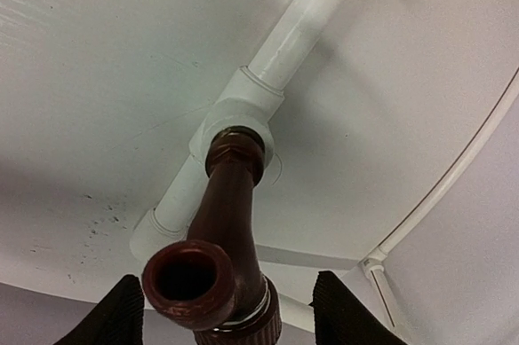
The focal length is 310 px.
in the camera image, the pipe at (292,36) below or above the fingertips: above
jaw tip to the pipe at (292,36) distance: 13.1 cm
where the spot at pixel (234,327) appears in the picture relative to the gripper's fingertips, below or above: below
